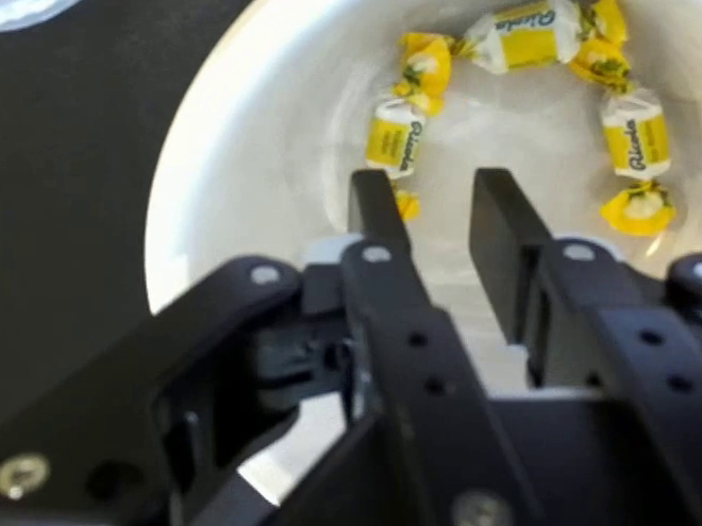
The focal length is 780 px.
Tell me the distance between the camera and the yellow-and-white candy located at <634, 112>.
a: 15 cm
b: 29 cm
c: 20 cm
c: 20 cm
